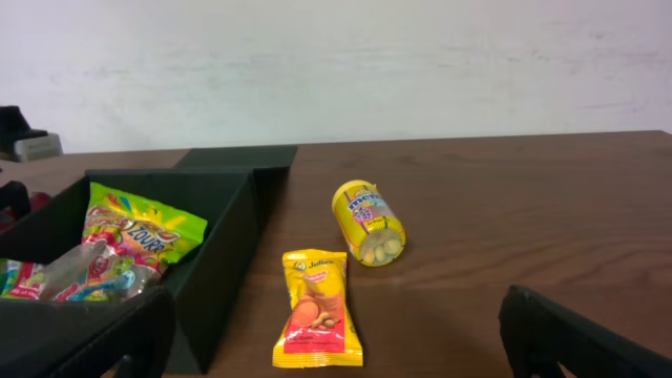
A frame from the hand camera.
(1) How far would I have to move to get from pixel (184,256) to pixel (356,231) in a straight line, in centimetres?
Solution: 18.6
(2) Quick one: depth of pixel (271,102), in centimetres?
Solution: 58.7
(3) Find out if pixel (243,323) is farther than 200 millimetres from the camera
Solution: Yep.
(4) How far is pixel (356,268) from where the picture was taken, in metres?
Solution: 0.341
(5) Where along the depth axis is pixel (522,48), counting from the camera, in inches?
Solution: 20.7
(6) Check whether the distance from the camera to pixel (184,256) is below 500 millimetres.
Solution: Yep.
